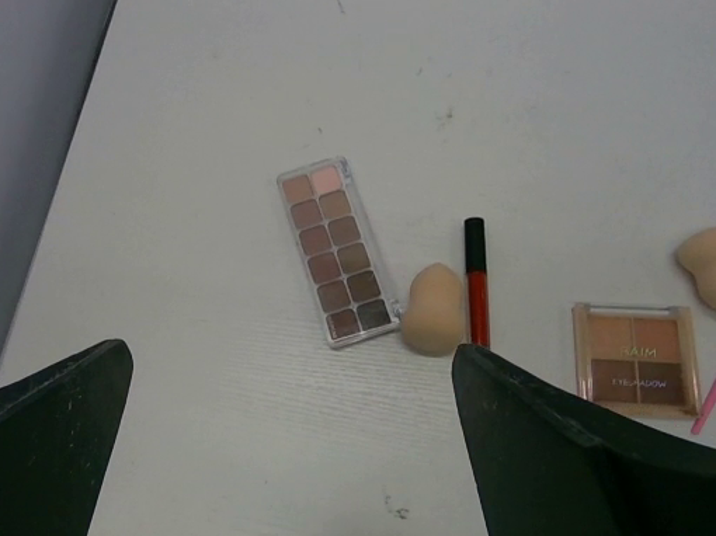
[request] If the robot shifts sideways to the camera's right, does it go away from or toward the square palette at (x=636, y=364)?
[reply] toward
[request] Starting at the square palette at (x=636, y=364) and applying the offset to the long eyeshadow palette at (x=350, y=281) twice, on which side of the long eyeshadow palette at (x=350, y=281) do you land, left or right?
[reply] left
